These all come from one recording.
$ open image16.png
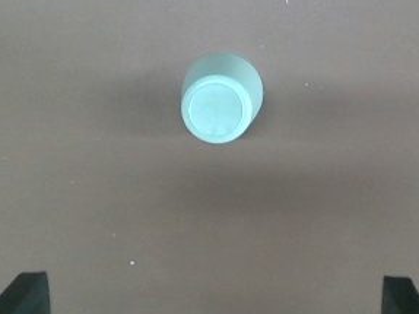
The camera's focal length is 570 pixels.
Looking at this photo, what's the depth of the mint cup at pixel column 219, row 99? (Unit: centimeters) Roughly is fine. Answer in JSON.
{"estimate_cm": 45}
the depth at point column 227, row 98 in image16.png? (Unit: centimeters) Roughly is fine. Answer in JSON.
{"estimate_cm": 45}
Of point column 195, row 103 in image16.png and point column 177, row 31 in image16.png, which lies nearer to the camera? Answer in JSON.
{"estimate": "point column 195, row 103 in image16.png"}
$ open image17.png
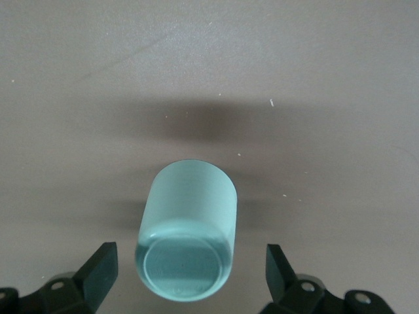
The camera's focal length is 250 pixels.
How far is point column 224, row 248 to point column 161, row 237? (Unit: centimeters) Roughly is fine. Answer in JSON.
{"estimate_cm": 3}
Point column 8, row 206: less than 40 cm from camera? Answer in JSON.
{"estimate": true}
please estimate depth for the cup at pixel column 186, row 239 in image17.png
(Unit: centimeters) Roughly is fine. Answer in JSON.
{"estimate_cm": 13}
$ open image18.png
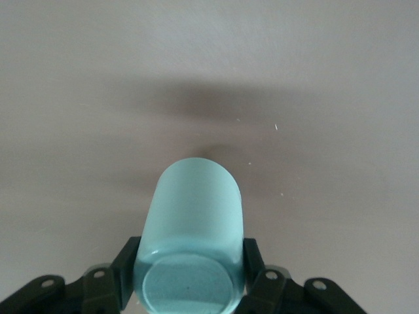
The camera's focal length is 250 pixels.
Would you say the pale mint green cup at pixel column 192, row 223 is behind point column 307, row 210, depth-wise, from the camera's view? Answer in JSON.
{"estimate": false}
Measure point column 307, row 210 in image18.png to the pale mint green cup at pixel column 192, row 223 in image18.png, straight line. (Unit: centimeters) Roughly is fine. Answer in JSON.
{"estimate_cm": 21}
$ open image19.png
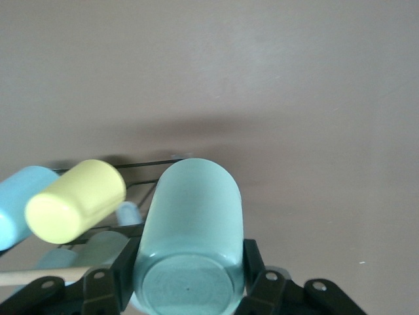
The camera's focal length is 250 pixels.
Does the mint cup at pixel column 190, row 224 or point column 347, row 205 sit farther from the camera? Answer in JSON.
{"estimate": "point column 347, row 205"}
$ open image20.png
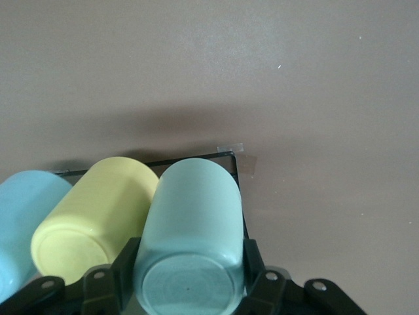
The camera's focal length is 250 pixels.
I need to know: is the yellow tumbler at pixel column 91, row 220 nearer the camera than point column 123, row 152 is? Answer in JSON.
{"estimate": true}
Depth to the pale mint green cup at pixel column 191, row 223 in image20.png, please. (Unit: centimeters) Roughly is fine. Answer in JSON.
{"estimate_cm": 13}
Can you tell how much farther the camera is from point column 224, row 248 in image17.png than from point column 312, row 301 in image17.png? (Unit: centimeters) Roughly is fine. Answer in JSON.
{"estimate_cm": 4}
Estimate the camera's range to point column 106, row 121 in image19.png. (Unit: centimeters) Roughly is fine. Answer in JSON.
{"estimate_cm": 38}
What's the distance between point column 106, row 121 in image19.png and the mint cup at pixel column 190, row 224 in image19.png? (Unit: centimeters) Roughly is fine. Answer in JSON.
{"estimate_cm": 30}
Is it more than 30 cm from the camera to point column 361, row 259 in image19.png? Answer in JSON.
{"estimate": true}
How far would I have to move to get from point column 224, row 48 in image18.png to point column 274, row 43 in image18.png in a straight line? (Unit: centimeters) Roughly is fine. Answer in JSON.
{"estimate_cm": 5}
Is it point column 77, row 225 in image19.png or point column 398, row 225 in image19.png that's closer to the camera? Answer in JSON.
{"estimate": "point column 77, row 225 in image19.png"}
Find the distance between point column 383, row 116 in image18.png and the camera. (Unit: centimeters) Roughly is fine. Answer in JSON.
{"estimate_cm": 26}
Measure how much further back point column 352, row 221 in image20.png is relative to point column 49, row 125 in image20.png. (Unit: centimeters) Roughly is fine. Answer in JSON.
{"estimate_cm": 5}
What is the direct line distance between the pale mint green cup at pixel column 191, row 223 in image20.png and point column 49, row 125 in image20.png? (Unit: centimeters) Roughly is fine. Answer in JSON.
{"estimate_cm": 24}
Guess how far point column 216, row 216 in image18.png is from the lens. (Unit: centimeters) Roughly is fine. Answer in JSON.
{"estimate_cm": 15}
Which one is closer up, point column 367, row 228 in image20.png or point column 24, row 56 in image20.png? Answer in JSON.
{"estimate": "point column 24, row 56 in image20.png"}
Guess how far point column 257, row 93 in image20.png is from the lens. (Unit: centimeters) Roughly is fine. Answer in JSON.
{"estimate_cm": 28}
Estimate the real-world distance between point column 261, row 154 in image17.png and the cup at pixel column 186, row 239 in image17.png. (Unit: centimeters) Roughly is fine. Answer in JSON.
{"estimate_cm": 10}
